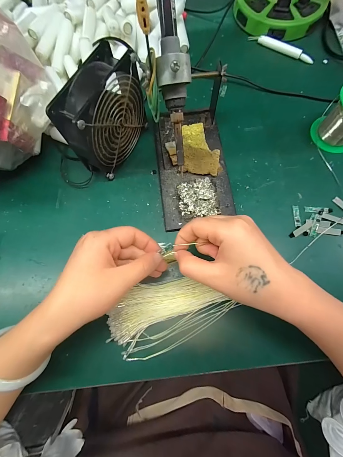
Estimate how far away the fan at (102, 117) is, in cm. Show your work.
Edge pixels: (133, 50), (64, 137)
Physical size ~ 14.8 cm
Size in the image = sqrt((133 - 64)**2 + (137 - 50)**2) = 111 px
Focal length ~ 210 px
Depth = focal length * physical size / size in the image = 210 * 14.8 / 111 = 28.0 cm
